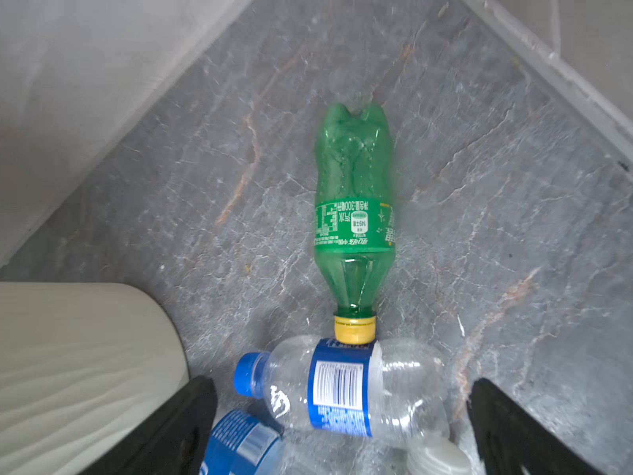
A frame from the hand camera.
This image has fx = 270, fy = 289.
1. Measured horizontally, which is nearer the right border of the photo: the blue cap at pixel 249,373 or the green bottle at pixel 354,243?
the green bottle
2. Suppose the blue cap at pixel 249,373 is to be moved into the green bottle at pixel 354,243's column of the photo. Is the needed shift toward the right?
yes
